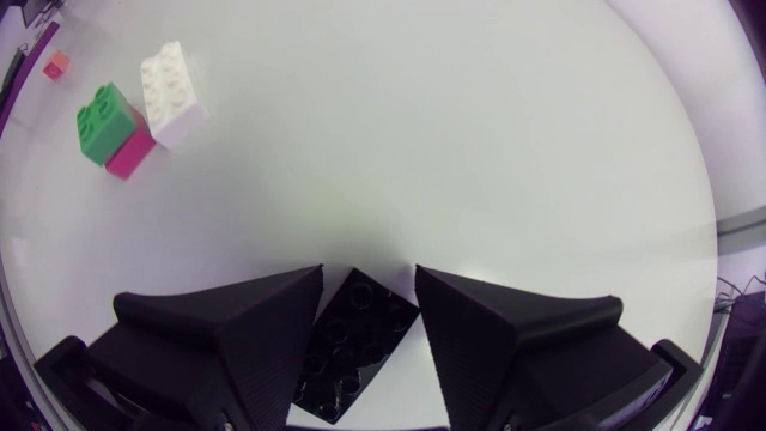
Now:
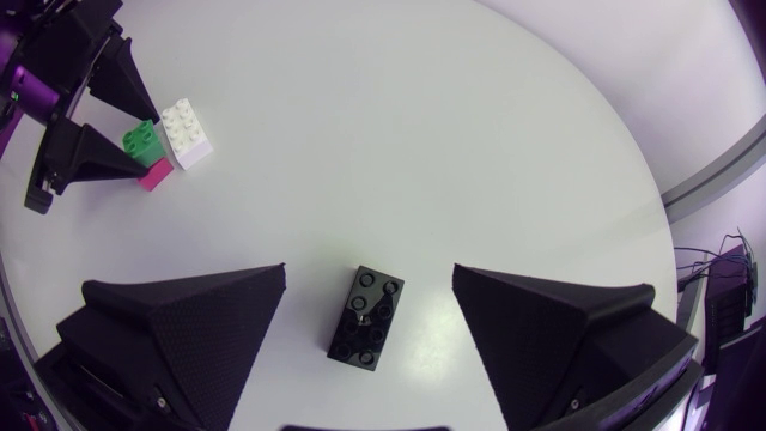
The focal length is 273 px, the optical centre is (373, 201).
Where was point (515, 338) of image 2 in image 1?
on the gripper
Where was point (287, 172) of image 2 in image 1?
[327, 160]
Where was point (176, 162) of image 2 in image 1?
[153, 138]
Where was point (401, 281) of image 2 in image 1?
hidden
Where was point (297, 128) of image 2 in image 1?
[346, 84]
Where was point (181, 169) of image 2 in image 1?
[162, 147]
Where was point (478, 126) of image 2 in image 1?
[589, 116]
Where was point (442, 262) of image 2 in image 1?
hidden
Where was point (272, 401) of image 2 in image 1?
out of view
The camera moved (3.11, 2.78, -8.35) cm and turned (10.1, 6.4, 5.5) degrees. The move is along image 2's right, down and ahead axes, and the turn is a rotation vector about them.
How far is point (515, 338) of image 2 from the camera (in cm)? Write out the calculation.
In image 1: it moves with the camera, so can't triangulate
Depth ≈ 6.4 cm
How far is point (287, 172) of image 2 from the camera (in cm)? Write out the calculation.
In image 1: (327, 160)
Lens distortion: small
Corrected for the turn = (327, 160) rotated by (-10.1, -6.4, -5.5) degrees = (294, 214)
Parallax in y = 214 - 172 = 42 px
Pixels from centre = 214 - 201 = 13 px
Depth = (focal length * move down - pixels from centre * move ahead) / parallax = (273 * 2.78 - 13 * (-8.35)) / 42 = (758.94 - (-108.55)) / 42 = 867.49 / 42 = 20.7 cm
